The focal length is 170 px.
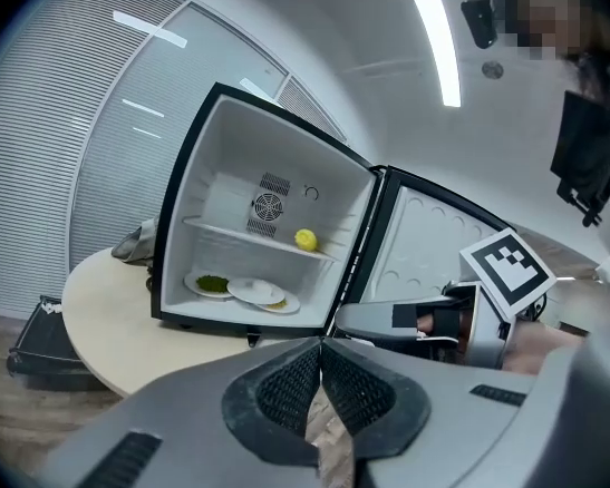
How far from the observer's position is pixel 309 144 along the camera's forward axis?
1.096ft

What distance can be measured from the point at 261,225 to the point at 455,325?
1.631 feet

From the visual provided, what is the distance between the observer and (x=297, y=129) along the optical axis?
0.297 metres

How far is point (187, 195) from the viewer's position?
10.94 inches

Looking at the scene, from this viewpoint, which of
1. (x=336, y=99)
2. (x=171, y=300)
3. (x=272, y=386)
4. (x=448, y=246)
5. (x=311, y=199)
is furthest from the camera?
(x=336, y=99)

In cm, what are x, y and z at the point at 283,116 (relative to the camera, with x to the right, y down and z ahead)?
(-4.3, -24.4, 28.1)

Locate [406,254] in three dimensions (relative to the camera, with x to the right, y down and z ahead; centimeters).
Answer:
(23.0, 2.3, 34.4)

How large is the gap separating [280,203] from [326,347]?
47.1 cm

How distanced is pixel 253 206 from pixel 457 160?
2825 millimetres

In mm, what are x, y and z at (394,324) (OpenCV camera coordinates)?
(67, 61, 109)

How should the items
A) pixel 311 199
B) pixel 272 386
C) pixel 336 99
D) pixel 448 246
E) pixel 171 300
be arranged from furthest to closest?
pixel 336 99, pixel 311 199, pixel 448 246, pixel 171 300, pixel 272 386

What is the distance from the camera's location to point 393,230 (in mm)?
349

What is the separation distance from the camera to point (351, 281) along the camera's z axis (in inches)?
14.57

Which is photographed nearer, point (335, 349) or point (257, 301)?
point (335, 349)

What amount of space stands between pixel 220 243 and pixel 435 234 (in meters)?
0.573

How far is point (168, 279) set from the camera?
10.70 inches

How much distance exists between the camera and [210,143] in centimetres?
28.9

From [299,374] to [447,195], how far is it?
1.478 feet

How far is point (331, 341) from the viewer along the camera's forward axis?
93 mm

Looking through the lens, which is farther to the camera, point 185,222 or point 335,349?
point 185,222

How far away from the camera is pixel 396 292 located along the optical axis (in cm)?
34.8

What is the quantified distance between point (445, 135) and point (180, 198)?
322.3 cm

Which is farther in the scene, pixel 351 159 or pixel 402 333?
pixel 351 159
